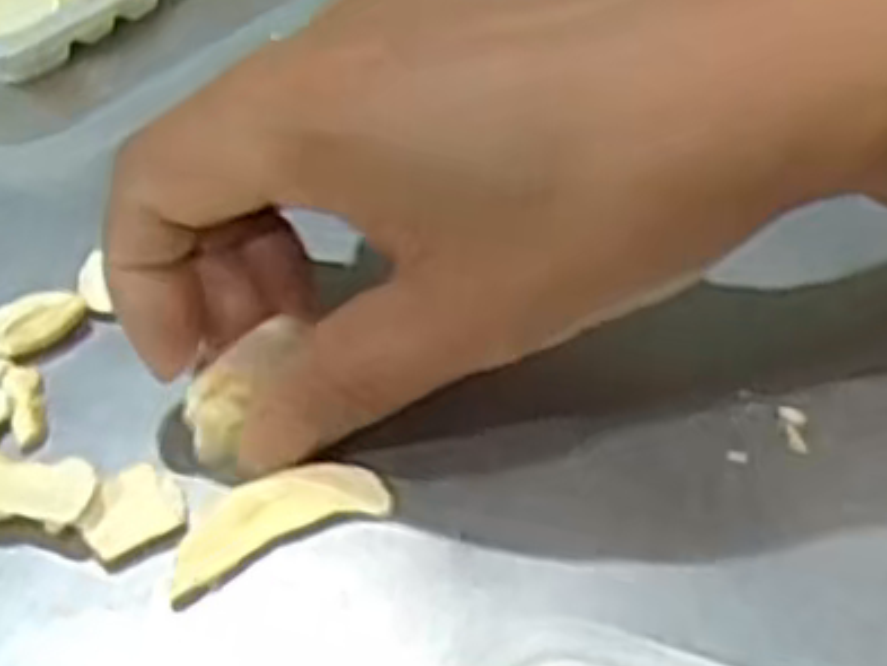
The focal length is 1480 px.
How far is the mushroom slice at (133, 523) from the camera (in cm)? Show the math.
Edges: (80, 542), (182, 486)
True span ≈ 2.4 cm
Apparent span = √((182 - 80)² + (542 - 486)²) = 116 px
Distance = focal length · true span / apparent span = 1480 · 2.4 / 116 = 30.6 cm
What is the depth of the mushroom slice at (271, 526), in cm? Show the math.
Edges: (169, 587), (389, 490)
True span ≈ 4.9 cm
Apparent span = √((389 - 169)² + (587 - 490)²) = 240 px
Distance = focal length · true span / apparent span = 1480 · 4.9 / 240 = 30.2 cm
